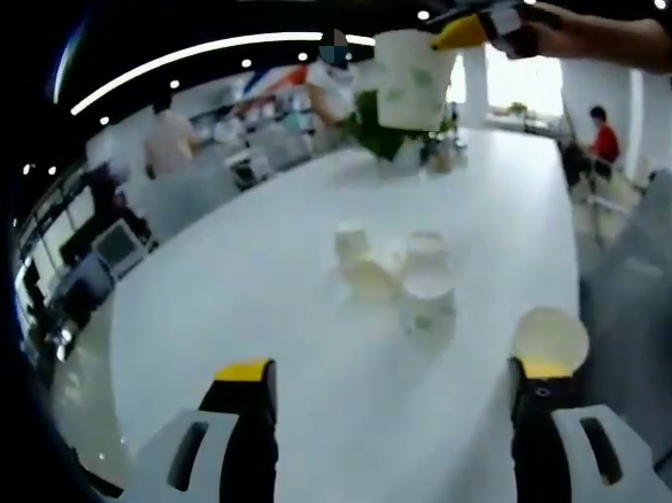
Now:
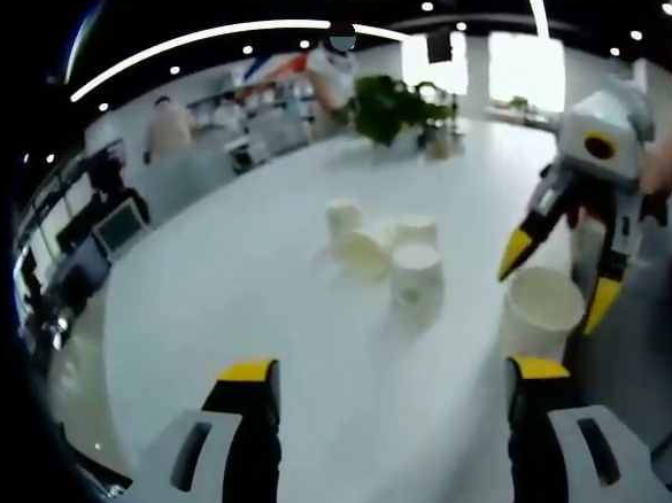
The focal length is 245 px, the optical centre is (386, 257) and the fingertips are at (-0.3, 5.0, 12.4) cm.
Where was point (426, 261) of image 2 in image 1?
[437, 290]
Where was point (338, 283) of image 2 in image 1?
[347, 306]
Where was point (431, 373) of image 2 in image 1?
[444, 398]
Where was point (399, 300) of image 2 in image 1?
[411, 326]
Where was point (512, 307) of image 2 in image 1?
[524, 342]
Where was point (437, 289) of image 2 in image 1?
[449, 316]
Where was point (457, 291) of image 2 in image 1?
[468, 313]
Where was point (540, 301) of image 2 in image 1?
[551, 339]
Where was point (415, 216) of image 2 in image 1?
[424, 239]
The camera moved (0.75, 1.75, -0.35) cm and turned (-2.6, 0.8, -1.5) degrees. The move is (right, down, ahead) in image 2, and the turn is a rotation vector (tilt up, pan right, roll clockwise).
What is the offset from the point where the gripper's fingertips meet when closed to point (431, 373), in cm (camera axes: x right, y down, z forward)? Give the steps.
In image 1: (444, 398)
Lens distortion: too large to triangulate
Estimated depth ≈ 23.1 cm
Right of the camera ≈ 4.6 cm
Down from the camera ≈ 12.1 cm
From the fingertips = (right, down, depth) - fingertips = (4.6, 12.1, 23.1) - (-0.3, 5.0, 12.4) = (4.9, 7.1, 10.7) cm
Would the fingertips close on that exact spot? no
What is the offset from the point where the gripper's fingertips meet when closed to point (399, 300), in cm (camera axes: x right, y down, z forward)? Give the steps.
In image 1: (411, 326)
Lens distortion: too large to triangulate
Estimated depth ≈ 27.3 cm
Right of the camera = (x - centre x) × depth / focal length = (399 - 386) × 27.3 / 245 = 1.4 cm
Down from the camera = (y - centre y) × depth / focal length = (300 - 257) × 27.3 / 245 = 4.8 cm
From the fingertips = (right, down, depth) - fingertips = (1.4, 4.8, 27.3) - (-0.3, 5.0, 12.4) = (1.7, -0.2, 14.9) cm
Would the fingertips close on that exact spot? no
